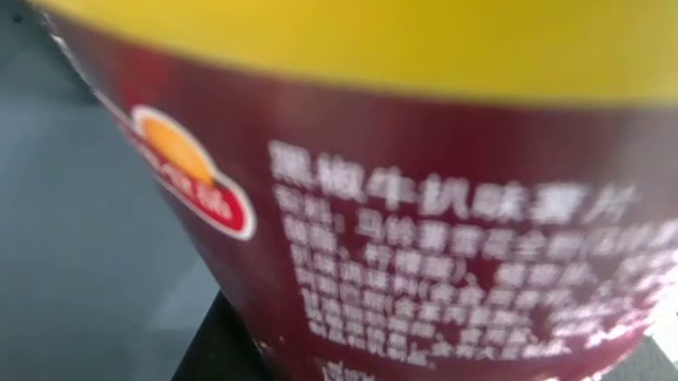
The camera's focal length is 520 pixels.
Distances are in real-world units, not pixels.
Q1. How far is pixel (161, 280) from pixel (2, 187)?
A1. around 9.8 cm

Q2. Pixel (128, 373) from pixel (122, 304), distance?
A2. around 3.2 cm

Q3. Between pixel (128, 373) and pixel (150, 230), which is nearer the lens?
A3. pixel (128, 373)

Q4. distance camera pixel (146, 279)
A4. around 24.6 cm

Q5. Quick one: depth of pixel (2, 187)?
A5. around 26.5 cm

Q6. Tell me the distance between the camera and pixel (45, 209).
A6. around 26.0 cm

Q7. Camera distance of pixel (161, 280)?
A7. around 24.6 cm

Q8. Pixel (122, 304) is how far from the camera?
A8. around 23.9 cm

